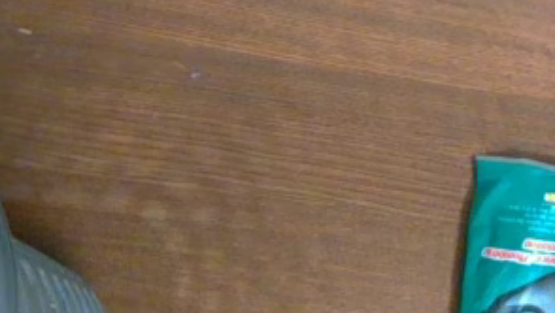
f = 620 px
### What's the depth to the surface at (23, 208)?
44.6 centimeters

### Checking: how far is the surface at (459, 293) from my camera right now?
42.7 centimeters

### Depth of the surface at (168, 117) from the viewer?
46.1 centimeters

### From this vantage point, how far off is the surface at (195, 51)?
47.3 centimeters

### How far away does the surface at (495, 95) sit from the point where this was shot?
46.3 centimeters

